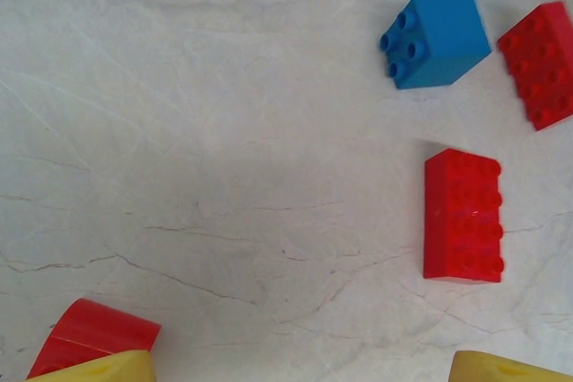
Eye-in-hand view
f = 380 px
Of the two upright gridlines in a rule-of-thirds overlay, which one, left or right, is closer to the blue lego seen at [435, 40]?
right
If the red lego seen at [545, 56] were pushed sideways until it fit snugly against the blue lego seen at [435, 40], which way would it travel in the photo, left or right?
left
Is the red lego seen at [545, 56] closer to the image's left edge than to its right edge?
no
